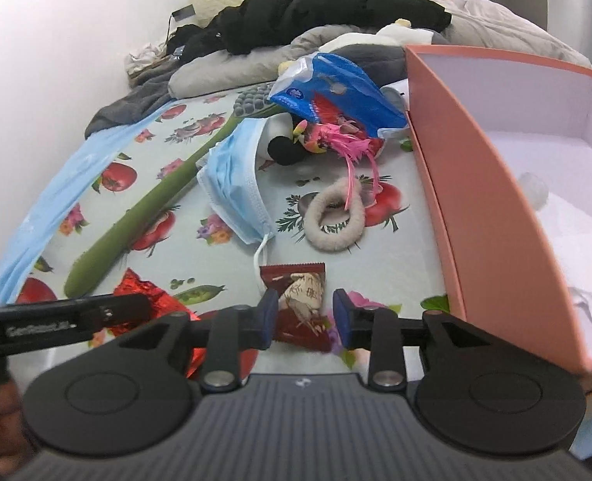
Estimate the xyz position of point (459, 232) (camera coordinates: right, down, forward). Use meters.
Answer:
(0.102, -0.004, 0.160)

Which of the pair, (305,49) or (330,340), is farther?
(305,49)

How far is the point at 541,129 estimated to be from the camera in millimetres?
272

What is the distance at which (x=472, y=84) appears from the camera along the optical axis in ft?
0.87

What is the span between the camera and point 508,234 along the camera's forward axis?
9.2cm

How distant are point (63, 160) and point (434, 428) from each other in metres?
1.71

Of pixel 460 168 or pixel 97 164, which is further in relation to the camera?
pixel 97 164

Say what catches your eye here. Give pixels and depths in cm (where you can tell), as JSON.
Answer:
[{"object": "fuzzy hair ring", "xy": [335, 216]}, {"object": "dark red snack packet", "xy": [300, 297]}, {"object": "orange box", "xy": [490, 227], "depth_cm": 11.0}]

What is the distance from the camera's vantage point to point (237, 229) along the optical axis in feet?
0.86

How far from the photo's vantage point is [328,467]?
0.04 m

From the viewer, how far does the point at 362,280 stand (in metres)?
0.22

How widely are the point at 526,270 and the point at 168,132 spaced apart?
59.6 cm

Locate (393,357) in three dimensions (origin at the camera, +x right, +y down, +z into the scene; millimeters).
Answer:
(24, 30, 65)

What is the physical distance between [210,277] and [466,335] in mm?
221

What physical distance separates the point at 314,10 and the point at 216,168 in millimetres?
533

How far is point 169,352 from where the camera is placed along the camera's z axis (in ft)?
0.22

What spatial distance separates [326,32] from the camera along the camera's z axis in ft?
1.67

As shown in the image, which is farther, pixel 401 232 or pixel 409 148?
pixel 409 148
